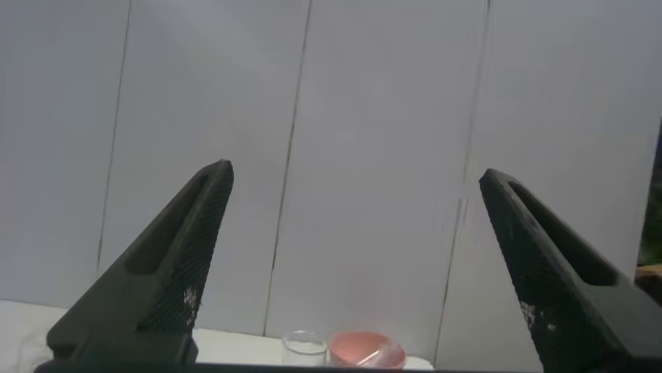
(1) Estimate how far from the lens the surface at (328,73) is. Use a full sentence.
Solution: The surface at (328,73) is at a depth of 74cm.
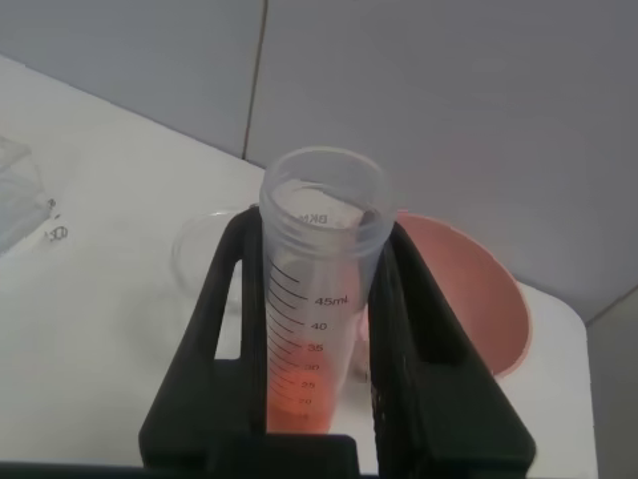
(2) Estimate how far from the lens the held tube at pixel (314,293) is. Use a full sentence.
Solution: The held tube at pixel (314,293) is at a depth of 11cm.
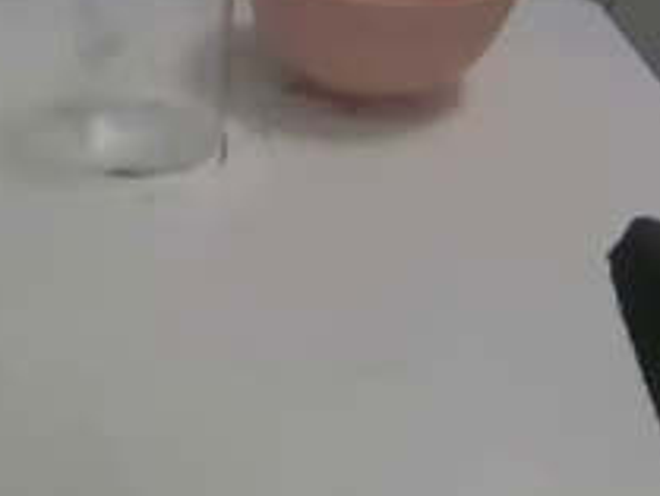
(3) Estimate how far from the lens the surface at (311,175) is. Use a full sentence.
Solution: The surface at (311,175) is at a depth of 50cm.
